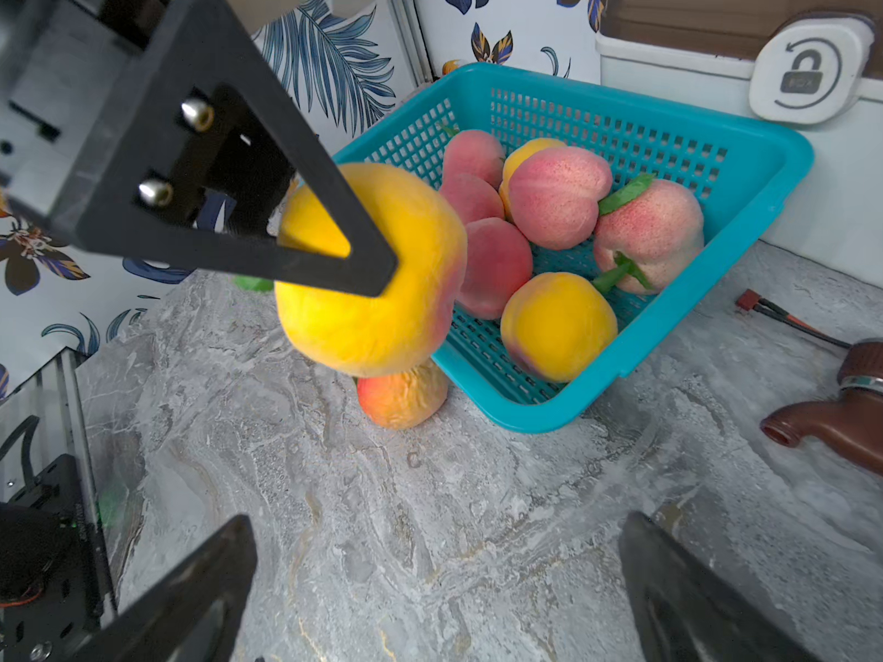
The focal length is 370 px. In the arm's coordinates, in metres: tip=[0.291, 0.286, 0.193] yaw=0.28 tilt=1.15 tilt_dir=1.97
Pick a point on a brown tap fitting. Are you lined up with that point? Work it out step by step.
Brown tap fitting: at (879, 401)
Spot straight below the gripper: (517, 597)
Error right in the picture ≈ 0.219 m
Error up in the picture ≈ 0.081 m
Picture right, in the arm's axes = (cos(yaw), sin(yaw)) = (cos(0.28), sin(0.28)) = (0.961, 0.276)
Picture up, in the arm's axes = (-sin(yaw), cos(yaw)) = (-0.276, 0.961)
Move = error right · picture right + error up · picture up = 0.219 · (0.961, 0.276) + 0.081 · (-0.276, 0.961) = (0.188, 0.138) m
Goal = tip + move = (0.291, 0.286) + (0.188, 0.138) = (0.479, 0.424) m
Length of the move = √(0.188² + 0.138²) = 0.233 m
Lined up (within 0.02 m)? 0.233 ≥ 0.02, so no
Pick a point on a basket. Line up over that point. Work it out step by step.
Basket: at (739, 159)
Spot straight below the gripper: (517, 597)
Error right in the picture ≈ 0.191 m
Error up in the picture ≈ 0.225 m
Picture right, in the arm's axes = (cos(yaw), sin(yaw)) = (cos(0.28), sin(0.28)) = (0.961, 0.276)
Picture up, in the arm's axes = (-sin(yaw), cos(yaw)) = (-0.276, 0.961)
Move = error right · picture right + error up · picture up = 0.191 · (0.961, 0.276) + 0.225 · (-0.276, 0.961) = (0.121, 0.269) m
Goal = tip + move = (0.291, 0.286) + (0.121, 0.269) = (0.412, 0.555) m
Length of the move = √(0.121² + 0.269²) = 0.295 m
Lined up before the move (within 0.02 m)? 0.295 ≥ 0.02, so no
